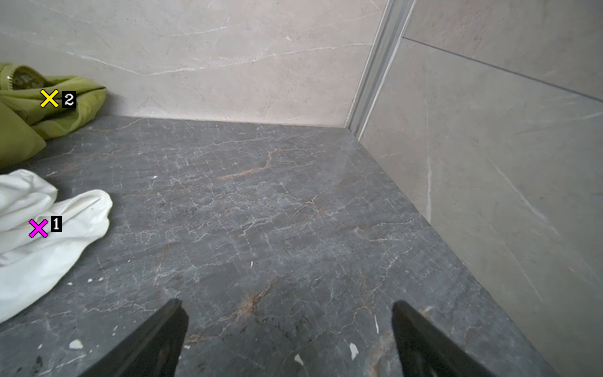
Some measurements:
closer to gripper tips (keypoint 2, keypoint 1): keypoint 1
